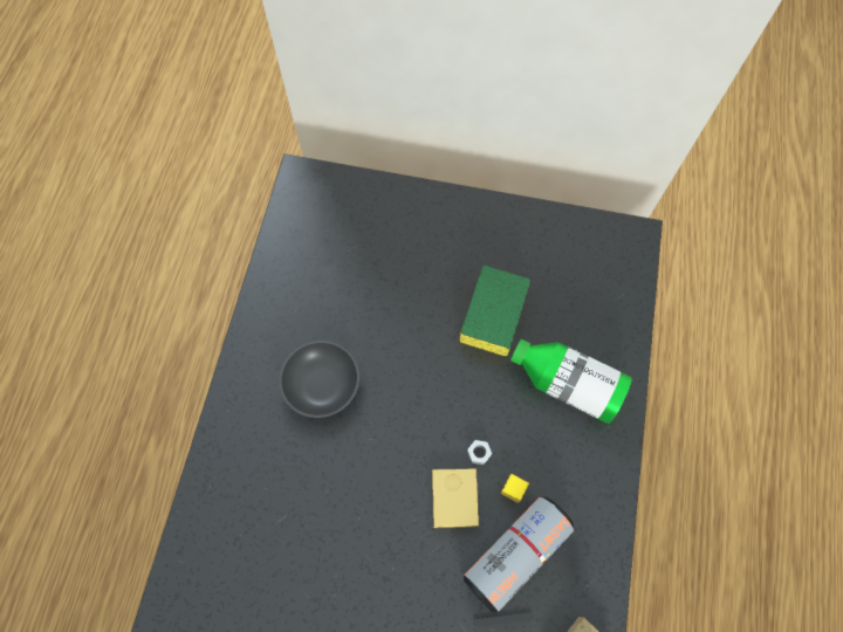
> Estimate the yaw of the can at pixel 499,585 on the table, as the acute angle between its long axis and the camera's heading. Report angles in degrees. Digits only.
46
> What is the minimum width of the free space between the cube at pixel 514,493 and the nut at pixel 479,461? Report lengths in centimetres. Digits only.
3.3
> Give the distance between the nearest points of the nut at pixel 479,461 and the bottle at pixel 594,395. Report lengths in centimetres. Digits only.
9.1
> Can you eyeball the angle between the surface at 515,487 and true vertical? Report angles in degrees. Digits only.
90
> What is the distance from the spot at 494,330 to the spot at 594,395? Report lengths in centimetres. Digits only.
14.6
